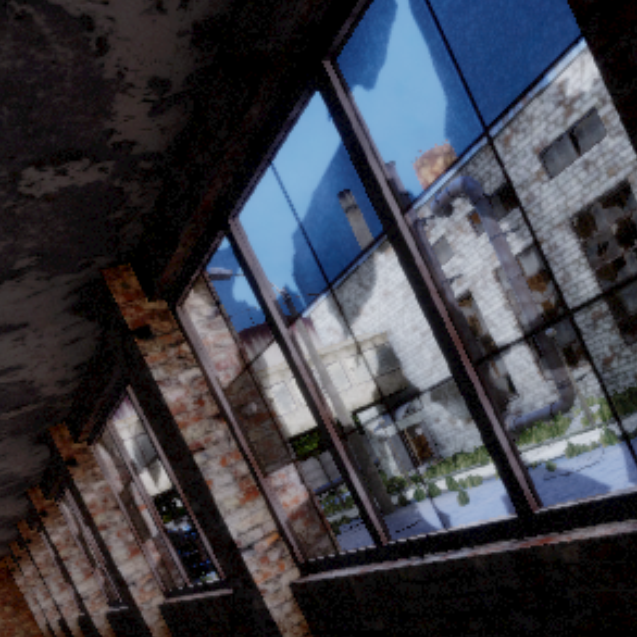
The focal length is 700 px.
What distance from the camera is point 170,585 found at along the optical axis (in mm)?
8738

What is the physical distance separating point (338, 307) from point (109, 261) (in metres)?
34.7

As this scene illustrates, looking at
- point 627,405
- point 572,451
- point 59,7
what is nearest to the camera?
point 59,7

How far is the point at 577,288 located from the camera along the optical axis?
2560 centimetres

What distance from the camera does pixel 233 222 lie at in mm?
4164

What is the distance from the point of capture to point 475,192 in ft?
89.4

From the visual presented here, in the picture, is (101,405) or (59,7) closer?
(59,7)

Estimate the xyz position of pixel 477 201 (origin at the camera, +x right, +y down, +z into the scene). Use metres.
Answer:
(6.21, -4.32, 27.22)

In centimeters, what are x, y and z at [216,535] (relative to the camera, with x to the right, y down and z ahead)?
(-73, 161, 510)

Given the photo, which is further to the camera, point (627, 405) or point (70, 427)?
point (627, 405)

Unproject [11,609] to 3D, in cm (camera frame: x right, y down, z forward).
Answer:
(-1021, 996, 2406)

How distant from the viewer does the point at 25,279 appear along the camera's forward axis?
486 cm

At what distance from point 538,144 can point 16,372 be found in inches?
903

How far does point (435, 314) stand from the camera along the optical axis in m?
2.87

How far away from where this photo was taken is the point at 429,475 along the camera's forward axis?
30.2 meters

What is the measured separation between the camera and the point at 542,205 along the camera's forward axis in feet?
85.9

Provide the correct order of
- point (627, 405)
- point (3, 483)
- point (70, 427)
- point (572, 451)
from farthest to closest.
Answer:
point (627, 405), point (572, 451), point (3, 483), point (70, 427)

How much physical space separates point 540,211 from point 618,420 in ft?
31.7

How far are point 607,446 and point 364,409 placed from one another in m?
21.9

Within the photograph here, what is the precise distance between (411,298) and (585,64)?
13.5 m

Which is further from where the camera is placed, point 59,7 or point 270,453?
point 270,453

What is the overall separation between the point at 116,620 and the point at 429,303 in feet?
35.3

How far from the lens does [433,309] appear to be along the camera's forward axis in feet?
9.43
